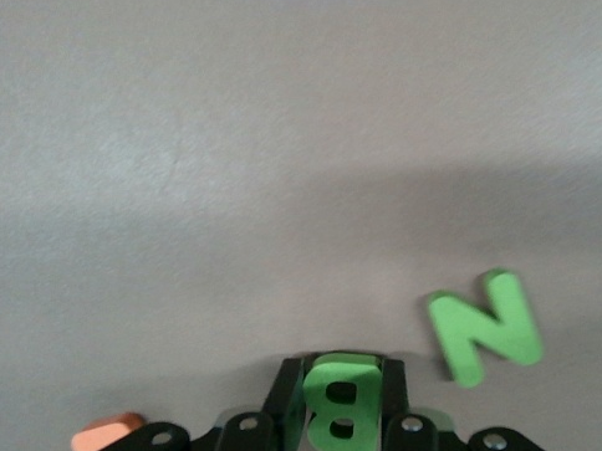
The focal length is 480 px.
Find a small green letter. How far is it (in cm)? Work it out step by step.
Position in the image: (510, 333)
Opposite edges: (442, 344), (529, 310)
Size in the image = √((529 − 442)² + (344 − 310)²) = 93 px
Actual size ≈ 3.0 cm
Depth = focal length × actual size ÷ size in the image = 480 × 3.0 ÷ 93 = 15.5 cm
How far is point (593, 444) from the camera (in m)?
0.17
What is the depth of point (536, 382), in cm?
16.4
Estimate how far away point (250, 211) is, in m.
0.16
